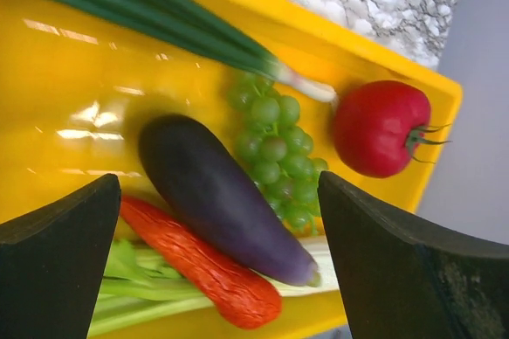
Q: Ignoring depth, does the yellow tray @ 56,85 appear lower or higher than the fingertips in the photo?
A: higher
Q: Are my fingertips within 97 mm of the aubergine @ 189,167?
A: yes
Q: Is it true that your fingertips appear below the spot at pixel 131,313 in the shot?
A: no
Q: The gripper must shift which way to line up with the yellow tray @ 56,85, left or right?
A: left
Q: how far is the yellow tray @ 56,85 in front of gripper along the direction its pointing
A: approximately 58 mm
